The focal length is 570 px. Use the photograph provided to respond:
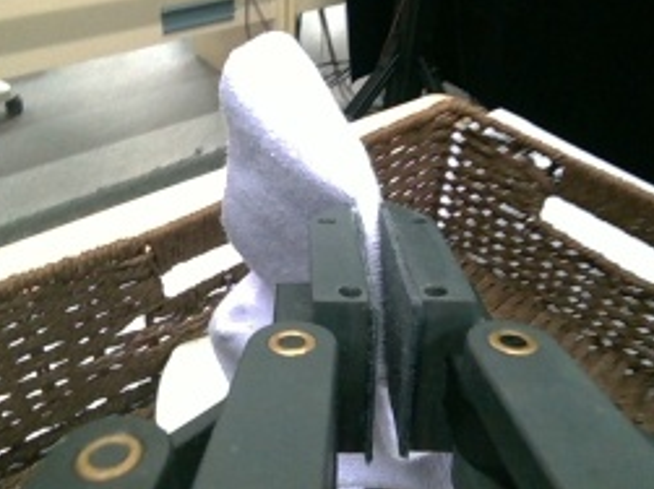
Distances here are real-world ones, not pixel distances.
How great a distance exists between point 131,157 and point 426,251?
164.2 centimetres

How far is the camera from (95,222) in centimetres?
47.8

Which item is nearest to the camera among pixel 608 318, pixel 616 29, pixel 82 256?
pixel 82 256

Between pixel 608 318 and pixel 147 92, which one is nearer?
pixel 608 318

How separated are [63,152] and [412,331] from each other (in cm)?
174.5

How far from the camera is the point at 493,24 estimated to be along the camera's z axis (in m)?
1.521

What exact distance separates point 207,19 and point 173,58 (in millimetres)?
657

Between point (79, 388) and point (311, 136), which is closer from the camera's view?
point (311, 136)

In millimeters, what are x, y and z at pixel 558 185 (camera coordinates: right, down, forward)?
(143, -36, 352)

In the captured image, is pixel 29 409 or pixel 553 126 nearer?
pixel 29 409

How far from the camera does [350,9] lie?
1.571 metres

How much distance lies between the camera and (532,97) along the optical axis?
150.3cm

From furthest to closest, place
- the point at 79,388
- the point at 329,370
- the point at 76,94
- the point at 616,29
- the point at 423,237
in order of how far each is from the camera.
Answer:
the point at 76,94 → the point at 616,29 → the point at 79,388 → the point at 423,237 → the point at 329,370

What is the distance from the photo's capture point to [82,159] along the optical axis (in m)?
1.588

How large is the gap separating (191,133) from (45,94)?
579 millimetres

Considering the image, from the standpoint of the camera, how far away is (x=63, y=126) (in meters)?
1.717

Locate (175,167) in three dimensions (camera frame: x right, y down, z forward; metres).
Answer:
(-0.428, -0.218, 1.577)

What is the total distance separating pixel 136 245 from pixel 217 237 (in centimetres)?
4.6

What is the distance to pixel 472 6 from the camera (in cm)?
155.3

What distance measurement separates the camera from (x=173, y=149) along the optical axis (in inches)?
64.84

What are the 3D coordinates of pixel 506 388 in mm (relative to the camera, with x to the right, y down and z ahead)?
(20, 16, 63)

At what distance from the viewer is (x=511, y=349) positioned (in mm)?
70

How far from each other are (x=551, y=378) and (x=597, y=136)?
1.487 metres
